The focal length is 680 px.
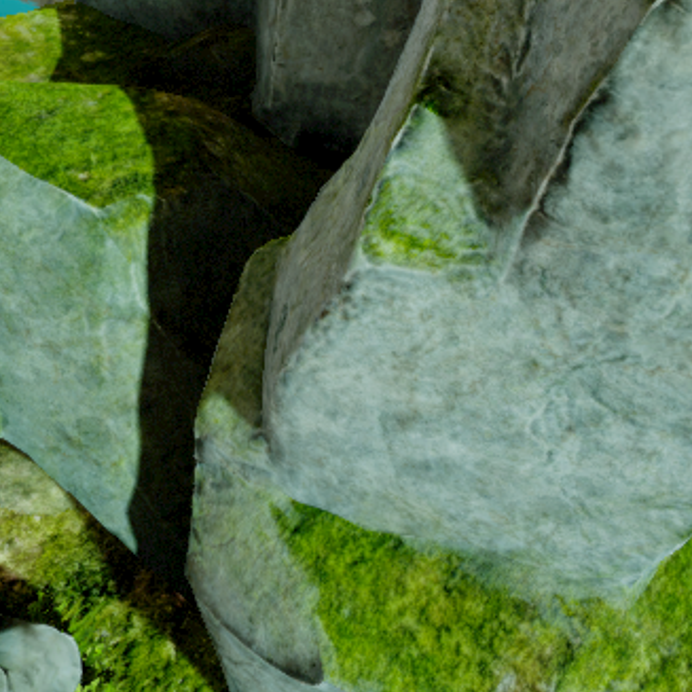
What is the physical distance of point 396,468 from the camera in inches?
129

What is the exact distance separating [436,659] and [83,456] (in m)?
2.85

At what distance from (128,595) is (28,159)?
9.60ft

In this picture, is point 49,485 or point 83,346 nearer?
point 83,346

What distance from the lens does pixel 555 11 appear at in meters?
2.16

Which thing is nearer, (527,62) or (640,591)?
(527,62)

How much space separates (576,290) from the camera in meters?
2.45

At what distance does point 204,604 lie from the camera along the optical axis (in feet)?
12.9

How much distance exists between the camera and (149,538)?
489 cm

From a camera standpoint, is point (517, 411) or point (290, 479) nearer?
point (517, 411)

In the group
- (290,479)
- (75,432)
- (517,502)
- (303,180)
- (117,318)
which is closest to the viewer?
(517,502)

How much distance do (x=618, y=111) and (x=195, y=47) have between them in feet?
20.7

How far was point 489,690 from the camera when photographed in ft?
10.5

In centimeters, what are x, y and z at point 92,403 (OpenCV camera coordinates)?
(-171, 35, 475)

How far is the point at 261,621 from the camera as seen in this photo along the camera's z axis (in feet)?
11.9

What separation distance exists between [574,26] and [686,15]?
0.40 m

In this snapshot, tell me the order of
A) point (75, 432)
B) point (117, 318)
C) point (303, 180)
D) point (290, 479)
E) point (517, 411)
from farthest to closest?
point (303, 180) > point (75, 432) > point (117, 318) > point (290, 479) > point (517, 411)

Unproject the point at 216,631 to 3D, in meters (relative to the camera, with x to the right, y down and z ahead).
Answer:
(-0.69, 1.52, 3.94)

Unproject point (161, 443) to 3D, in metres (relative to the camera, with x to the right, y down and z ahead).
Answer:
(-1.25, 0.63, 4.82)

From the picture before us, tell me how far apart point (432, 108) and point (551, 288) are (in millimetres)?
828

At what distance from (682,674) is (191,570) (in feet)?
8.26

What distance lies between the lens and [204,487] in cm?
401

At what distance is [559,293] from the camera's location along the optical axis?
8.17 ft
